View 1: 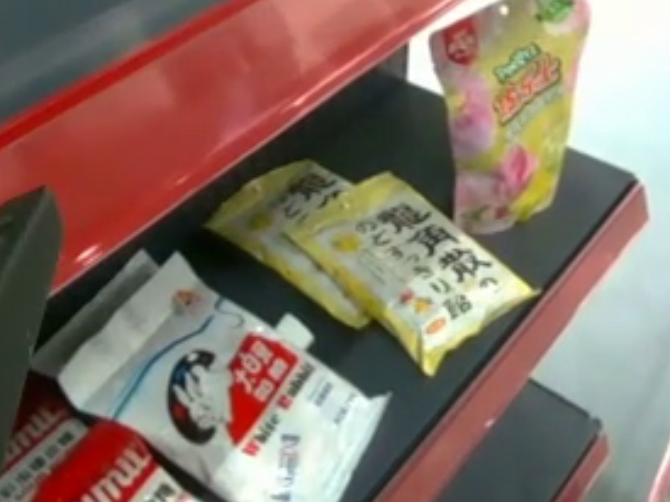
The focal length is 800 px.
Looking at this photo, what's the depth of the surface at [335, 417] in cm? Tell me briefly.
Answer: Roughly 59.0 centimeters.
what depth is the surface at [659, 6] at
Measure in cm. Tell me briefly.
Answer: About 207.3 centimeters.
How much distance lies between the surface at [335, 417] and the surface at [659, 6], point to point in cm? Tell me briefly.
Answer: Around 185.7 centimeters, point to point.
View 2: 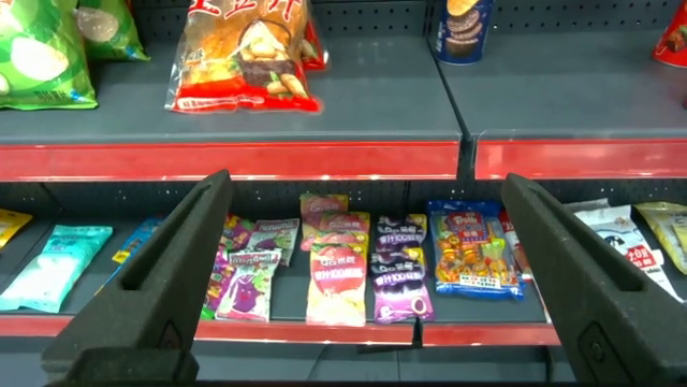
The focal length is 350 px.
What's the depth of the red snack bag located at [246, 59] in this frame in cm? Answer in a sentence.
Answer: It's roughly 39.7 centimeters from the lens.
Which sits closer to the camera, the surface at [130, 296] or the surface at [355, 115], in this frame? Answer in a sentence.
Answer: I'd say the surface at [130, 296].
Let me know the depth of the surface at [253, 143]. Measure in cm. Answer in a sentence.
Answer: The depth is 37.5 centimeters.
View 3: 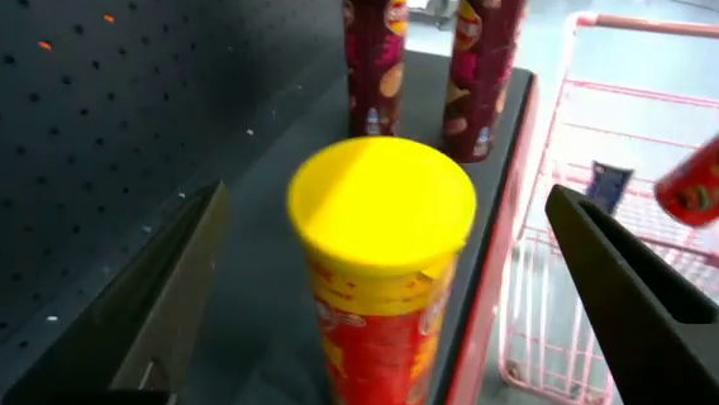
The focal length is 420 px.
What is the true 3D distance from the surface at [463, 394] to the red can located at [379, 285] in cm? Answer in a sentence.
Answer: My estimate is 21.5 centimeters.
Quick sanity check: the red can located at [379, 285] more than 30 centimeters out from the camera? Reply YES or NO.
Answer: NO
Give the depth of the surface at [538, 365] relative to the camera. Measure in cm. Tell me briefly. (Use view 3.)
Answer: 121.4 centimeters or so.
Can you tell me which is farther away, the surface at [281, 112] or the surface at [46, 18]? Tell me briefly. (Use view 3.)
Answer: The surface at [281, 112].
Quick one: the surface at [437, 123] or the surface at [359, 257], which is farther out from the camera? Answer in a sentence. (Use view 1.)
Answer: The surface at [437, 123] is further.
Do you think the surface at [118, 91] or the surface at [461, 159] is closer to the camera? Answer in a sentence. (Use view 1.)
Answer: The closer one is the surface at [118, 91].
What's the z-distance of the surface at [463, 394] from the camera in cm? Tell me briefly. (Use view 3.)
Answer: About 31.3 centimeters.
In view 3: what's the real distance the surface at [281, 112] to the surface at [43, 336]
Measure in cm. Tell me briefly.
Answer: Estimated: 38.1 centimeters.
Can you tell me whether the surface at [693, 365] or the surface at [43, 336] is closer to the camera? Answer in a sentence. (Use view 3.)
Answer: The surface at [693, 365] is nearer.
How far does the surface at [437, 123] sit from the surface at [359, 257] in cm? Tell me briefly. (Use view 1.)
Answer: Estimated: 22.8 centimeters.
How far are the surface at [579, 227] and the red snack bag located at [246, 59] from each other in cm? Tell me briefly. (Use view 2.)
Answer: Around 38.5 centimeters, point to point.
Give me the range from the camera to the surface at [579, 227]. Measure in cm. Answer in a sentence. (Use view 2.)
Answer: The depth is 9.6 centimeters.
